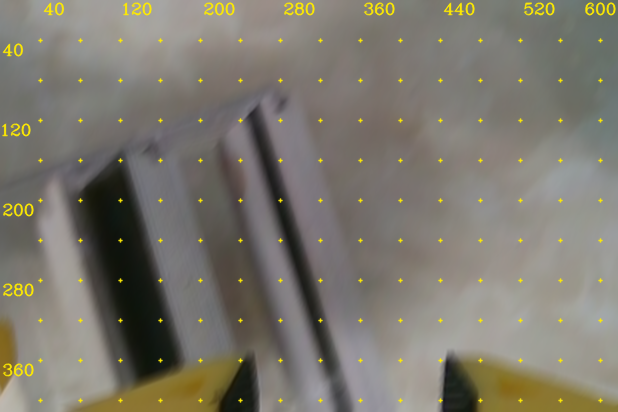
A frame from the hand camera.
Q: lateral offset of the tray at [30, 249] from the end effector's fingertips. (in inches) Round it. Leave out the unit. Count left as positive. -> 5
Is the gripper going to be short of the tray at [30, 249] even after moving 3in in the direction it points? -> Yes.
